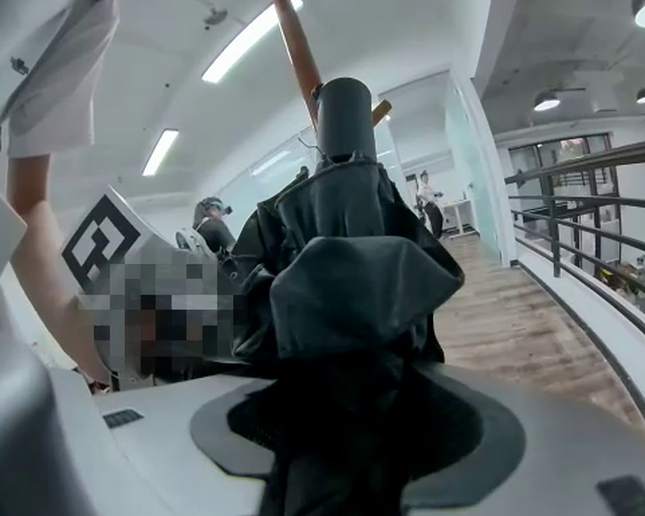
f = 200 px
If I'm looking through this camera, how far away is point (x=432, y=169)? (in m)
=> 4.2 m
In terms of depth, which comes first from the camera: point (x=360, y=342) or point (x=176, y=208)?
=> point (x=360, y=342)
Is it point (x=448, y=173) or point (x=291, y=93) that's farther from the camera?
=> point (x=448, y=173)
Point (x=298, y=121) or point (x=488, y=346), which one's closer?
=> point (x=488, y=346)
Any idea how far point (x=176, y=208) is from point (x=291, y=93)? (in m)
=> 3.4 m
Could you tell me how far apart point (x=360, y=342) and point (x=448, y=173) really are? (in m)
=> 5.4 m
